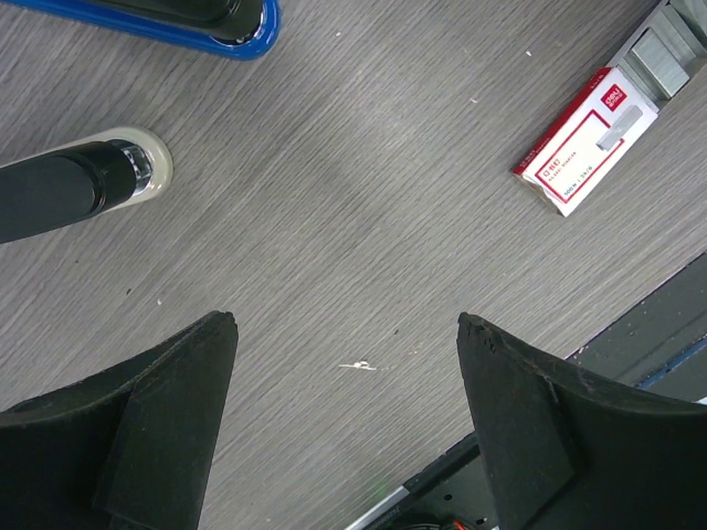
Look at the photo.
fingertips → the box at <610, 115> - 7 inches
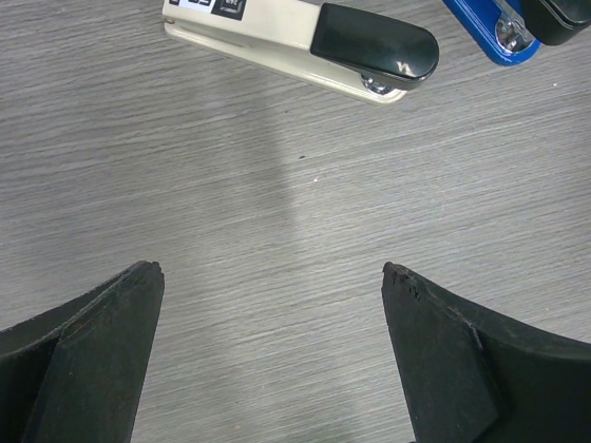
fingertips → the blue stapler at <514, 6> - 8 inches
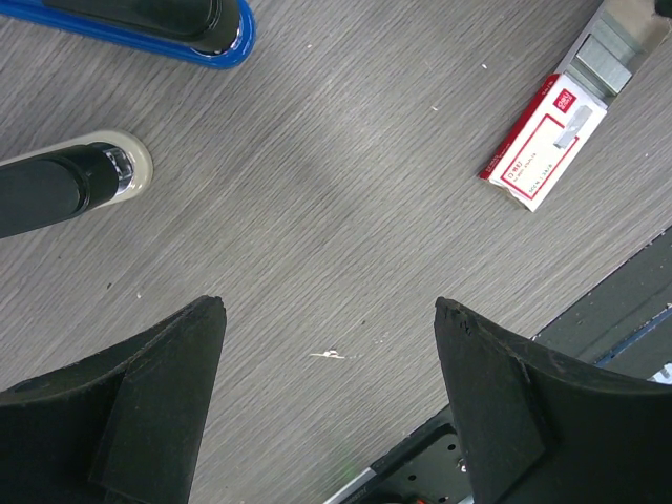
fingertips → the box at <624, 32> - 9 inches
